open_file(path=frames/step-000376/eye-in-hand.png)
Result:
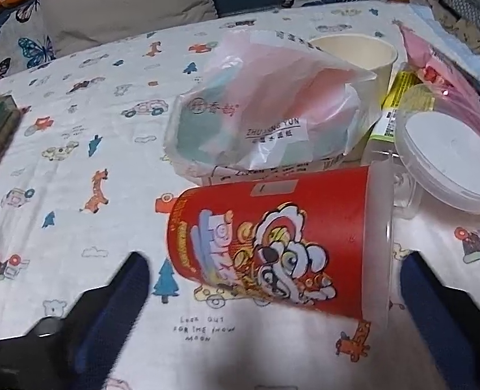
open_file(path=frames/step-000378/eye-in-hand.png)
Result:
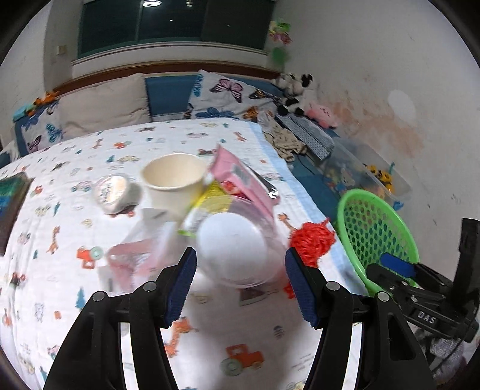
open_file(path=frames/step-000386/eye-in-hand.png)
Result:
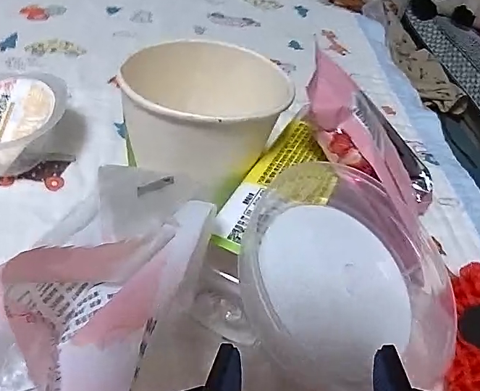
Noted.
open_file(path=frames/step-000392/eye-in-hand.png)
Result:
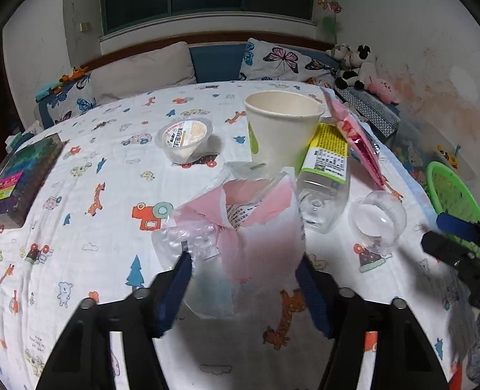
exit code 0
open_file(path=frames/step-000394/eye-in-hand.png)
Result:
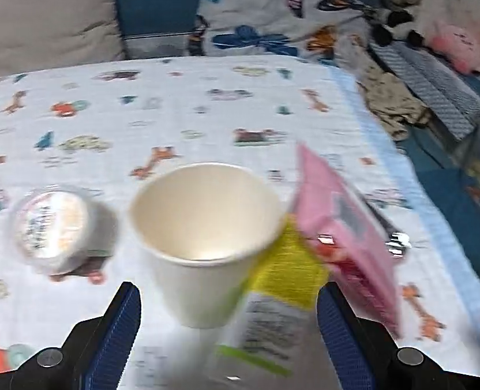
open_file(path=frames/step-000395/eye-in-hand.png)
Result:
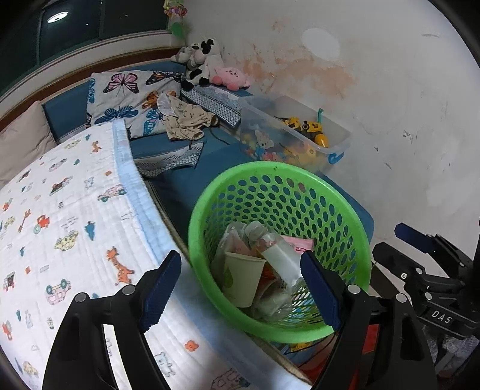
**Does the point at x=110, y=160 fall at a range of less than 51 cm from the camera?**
Yep

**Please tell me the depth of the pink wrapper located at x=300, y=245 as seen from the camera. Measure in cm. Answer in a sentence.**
Its depth is about 35.3 cm.

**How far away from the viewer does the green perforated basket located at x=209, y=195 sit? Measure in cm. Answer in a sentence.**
The camera is 23.7 cm from the green perforated basket located at x=209, y=195.

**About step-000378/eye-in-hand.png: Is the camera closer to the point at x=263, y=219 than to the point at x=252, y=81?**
Yep

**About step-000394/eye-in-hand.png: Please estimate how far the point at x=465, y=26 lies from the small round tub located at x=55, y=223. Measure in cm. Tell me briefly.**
Roughly 134.7 cm in a straight line.

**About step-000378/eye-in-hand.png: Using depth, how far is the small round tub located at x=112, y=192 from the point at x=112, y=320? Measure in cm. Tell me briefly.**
Roughly 22.8 cm in a straight line.

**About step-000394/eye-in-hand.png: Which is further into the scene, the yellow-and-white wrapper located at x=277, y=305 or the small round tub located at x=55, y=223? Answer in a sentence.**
That's the small round tub.

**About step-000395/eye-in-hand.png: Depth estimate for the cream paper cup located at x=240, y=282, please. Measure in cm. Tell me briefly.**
Around 27.0 cm.

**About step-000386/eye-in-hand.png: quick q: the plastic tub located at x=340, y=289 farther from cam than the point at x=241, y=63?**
Nope

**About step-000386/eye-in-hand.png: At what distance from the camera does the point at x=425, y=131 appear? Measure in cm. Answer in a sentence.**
The point at x=425, y=131 sits about 36.1 cm away.

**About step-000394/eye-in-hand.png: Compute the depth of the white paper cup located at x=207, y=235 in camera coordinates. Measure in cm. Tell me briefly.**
20.7 cm or so.

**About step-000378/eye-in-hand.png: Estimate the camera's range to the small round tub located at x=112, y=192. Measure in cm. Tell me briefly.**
22.7 cm.

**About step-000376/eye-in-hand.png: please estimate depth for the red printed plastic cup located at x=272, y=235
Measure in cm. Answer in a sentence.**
It's about 15.2 cm away.

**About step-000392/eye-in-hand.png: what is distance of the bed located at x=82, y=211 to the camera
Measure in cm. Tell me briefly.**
Around 18.1 cm.

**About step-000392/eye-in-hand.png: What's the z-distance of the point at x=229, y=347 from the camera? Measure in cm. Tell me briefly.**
10.6 cm or so.

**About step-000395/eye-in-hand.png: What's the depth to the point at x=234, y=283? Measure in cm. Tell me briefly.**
Estimated at 26.9 cm.

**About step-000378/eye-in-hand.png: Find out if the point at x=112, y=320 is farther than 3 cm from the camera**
Yep

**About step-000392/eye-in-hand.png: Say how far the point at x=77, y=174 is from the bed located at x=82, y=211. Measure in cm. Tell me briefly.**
~8.8 cm

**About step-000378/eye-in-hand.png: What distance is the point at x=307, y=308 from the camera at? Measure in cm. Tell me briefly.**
About 7.4 cm.

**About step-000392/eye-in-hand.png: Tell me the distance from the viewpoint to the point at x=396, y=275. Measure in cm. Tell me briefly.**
Looks like 13.4 cm.

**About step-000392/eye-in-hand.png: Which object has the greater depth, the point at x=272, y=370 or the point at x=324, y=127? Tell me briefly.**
The point at x=324, y=127.

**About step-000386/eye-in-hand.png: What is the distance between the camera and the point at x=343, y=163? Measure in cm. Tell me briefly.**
Somewhere near 19.4 cm.

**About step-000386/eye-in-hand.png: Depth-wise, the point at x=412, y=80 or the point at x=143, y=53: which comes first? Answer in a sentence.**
The point at x=143, y=53 is closest.

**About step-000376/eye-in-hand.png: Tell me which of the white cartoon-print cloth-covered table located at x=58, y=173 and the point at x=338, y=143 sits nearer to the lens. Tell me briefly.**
the point at x=338, y=143

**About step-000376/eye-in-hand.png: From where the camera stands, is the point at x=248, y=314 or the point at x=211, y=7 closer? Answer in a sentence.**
The point at x=248, y=314 is the nearer one.

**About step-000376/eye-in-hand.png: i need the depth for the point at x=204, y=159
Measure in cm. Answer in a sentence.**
I'd say 18.3 cm.

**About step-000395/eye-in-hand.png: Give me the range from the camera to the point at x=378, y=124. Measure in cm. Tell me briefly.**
Roughly 54.1 cm.

